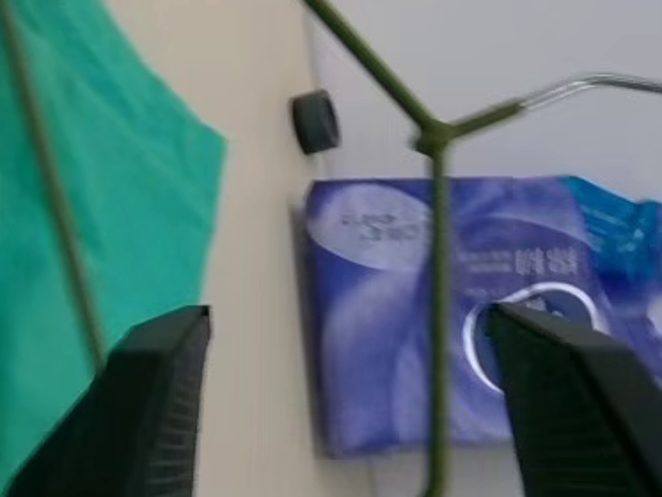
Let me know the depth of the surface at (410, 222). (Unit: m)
Around 0.631m
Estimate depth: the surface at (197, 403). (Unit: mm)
Around 90mm
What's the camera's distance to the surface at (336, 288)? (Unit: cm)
Around 59.7cm
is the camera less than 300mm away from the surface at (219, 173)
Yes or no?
No
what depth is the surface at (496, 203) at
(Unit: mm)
Around 652mm
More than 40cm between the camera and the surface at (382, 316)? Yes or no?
Yes
